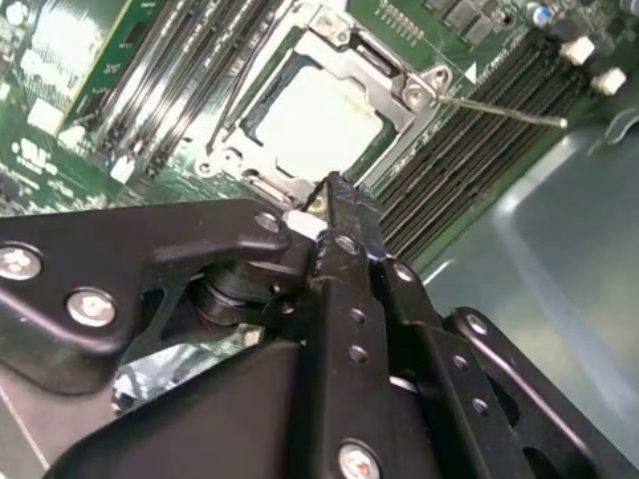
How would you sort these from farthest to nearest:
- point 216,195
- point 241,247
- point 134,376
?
point 134,376, point 216,195, point 241,247

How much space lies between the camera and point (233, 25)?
20.4cm

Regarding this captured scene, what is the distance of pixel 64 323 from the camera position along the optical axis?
0.064 metres

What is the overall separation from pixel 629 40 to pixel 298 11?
13.5 cm

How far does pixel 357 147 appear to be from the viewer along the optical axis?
0.743ft

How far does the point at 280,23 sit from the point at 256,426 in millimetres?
174

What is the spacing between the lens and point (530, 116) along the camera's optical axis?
0.751 ft

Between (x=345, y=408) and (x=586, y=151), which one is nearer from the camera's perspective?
(x=345, y=408)

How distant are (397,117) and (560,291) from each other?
94 mm

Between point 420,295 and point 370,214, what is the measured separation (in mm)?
38

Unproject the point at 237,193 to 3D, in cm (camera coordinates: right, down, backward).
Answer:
(-3.8, -2.2, -24.4)

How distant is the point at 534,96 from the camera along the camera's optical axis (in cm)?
22.4

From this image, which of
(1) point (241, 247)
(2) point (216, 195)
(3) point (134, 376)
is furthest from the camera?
(3) point (134, 376)

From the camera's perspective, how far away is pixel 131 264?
0.262 ft

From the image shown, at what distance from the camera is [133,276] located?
7.8 cm

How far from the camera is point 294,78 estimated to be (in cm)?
21.0

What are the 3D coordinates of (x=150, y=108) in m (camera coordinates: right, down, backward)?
(-0.071, -0.055, -0.217)

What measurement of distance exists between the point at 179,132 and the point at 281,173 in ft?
0.155

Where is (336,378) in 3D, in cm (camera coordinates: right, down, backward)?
(0.2, 2.0, -7.4)

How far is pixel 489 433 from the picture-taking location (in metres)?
0.079

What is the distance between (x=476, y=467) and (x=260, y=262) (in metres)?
0.058

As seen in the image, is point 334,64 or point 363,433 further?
point 334,64
